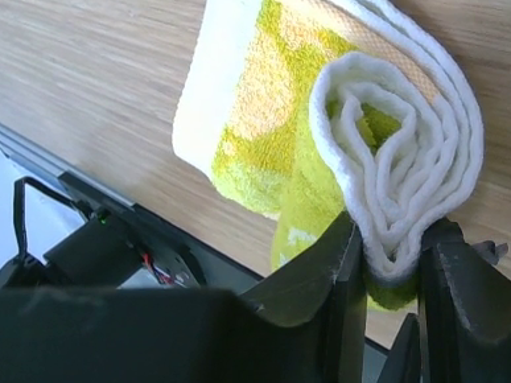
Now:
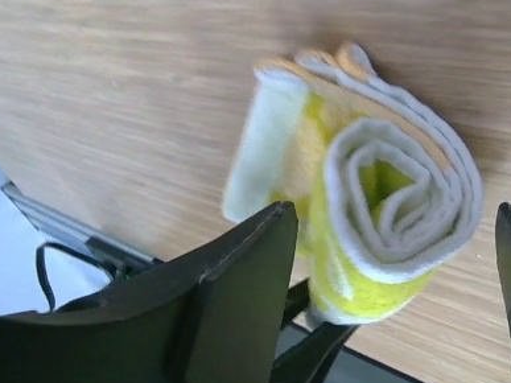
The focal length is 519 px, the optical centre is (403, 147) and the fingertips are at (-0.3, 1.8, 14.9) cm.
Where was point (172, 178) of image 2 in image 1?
[161, 114]
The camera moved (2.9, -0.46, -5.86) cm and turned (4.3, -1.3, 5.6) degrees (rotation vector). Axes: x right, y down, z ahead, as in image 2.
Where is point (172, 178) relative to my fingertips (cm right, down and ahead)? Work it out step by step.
In image 1: (161, 114)
Lens distortion: small
With the camera's turn undone = (161, 114) rotated by (-4.3, 1.3, -5.6) degrees = (175, 176)
Parallax in x = 175 − 172 = 3 px, too small to triangulate
Depth by eye ≈ 33.9 cm
Right of the camera = (x − centre x) × depth ÷ focal length = (172 − 403) × 33.9 ÷ 519 = -15.1 cm
Down from the camera = (y − centre y) × depth ÷ focal length = (178 − 147) × 33.9 ÷ 519 = 2.0 cm
From the fingertips = (right, down, depth) − fingertips = (-15.1, 2.0, 33.9) − (-0.3, 1.8, 14.9) = (-14.8, 0.2, 19.0) cm
Would the fingertips close on that exact spot? no
